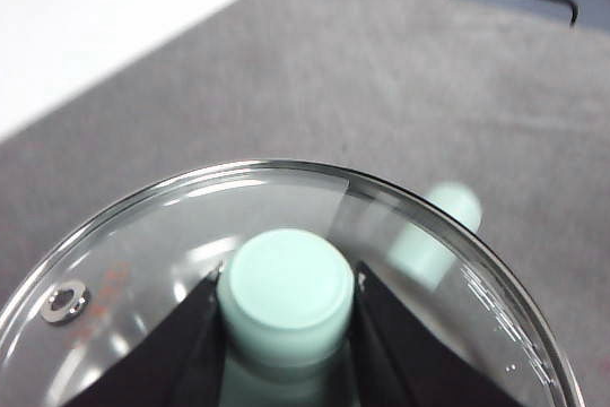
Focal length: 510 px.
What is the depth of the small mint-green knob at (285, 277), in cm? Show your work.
Real size ≈ 3.1 cm
Endpoints: (280, 366), (289, 228)
Size in pixels = √((289 - 280)² + (366 - 228)²) = 138 px
Distance from the camera = focal length × real size / size in pixels = 510 × 3.1 / 138 = 11.5 cm
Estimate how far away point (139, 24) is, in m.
0.59
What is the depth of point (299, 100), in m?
0.54
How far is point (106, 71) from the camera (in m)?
0.58
